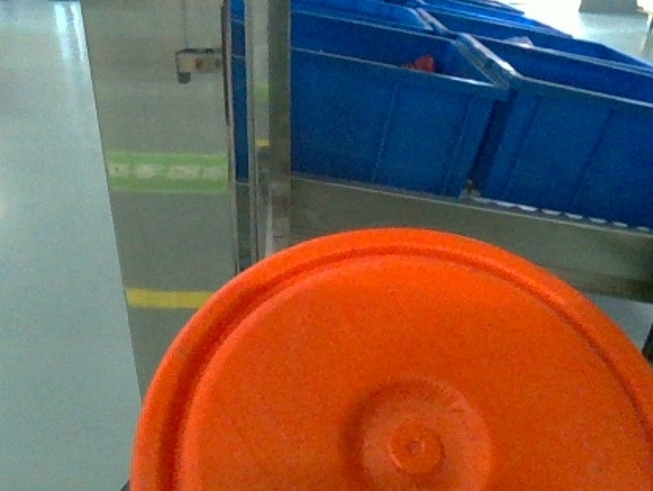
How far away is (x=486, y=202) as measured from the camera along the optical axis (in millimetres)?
902

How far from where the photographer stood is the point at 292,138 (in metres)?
0.861

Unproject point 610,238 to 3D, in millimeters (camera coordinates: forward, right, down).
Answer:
(885, 390, -9)

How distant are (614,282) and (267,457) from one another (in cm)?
95.8

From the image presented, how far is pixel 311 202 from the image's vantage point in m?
0.846

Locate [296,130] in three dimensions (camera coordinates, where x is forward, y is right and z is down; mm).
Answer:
(854, -43, -153)

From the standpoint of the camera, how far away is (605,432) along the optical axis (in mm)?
66

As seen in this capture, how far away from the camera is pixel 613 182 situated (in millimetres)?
914

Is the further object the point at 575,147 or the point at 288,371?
the point at 575,147

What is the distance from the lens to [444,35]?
3.892ft

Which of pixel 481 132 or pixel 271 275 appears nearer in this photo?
pixel 271 275

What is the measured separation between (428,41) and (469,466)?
3.669 feet

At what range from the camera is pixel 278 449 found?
2.54 inches

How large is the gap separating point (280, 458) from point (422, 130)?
818mm

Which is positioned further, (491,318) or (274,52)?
(274,52)

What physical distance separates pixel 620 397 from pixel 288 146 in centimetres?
67.8

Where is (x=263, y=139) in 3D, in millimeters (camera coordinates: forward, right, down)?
(731, -74, -121)

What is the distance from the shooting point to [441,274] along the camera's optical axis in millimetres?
68

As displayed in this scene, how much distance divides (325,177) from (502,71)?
0.277 metres

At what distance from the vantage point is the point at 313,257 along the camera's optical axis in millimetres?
69
